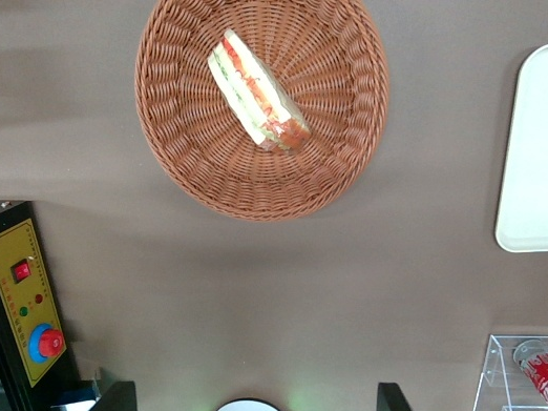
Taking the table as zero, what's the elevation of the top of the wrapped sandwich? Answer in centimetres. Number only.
12.7

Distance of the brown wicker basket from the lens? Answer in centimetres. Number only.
48.6

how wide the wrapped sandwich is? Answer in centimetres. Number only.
5.5

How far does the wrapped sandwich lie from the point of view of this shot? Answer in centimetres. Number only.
41.6

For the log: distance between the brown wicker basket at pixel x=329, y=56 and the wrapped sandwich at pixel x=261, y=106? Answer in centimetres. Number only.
13.4

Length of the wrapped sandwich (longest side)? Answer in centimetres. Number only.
15.0

